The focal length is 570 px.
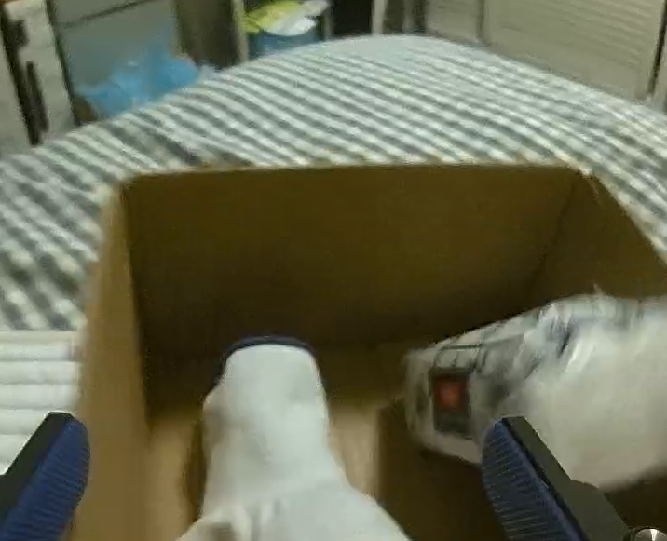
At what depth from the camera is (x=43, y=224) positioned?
13.00 inches

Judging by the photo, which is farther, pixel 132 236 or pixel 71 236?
pixel 71 236

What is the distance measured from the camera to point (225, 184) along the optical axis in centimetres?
21.5

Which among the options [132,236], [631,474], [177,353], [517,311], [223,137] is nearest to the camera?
[631,474]

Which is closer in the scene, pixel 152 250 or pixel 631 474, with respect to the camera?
pixel 631 474

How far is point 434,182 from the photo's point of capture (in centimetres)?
23.8

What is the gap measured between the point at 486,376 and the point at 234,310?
4.63 inches

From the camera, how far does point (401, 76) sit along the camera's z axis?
20.61 inches

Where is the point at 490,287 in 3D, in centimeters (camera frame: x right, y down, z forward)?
(8.1, 0.9, 28.8)

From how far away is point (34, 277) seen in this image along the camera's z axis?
293 mm

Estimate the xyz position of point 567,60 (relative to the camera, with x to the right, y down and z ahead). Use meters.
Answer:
(0.976, -0.851, 2.115)

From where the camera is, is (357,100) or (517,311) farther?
(357,100)

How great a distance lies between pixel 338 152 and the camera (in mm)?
431

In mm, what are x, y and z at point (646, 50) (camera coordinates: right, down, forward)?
(1208, -825, 1845)

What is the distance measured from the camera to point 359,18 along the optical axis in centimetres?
223.3

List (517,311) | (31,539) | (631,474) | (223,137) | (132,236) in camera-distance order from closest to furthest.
(31,539)
(631,474)
(132,236)
(517,311)
(223,137)

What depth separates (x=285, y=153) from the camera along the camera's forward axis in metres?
0.429

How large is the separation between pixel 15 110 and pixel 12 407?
1.420m

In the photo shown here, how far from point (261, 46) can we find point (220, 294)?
1.835 m

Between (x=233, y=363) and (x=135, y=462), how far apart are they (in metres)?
0.055

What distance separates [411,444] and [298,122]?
0.297 meters

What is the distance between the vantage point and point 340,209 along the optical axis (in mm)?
235

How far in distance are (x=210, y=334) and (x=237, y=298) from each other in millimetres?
25
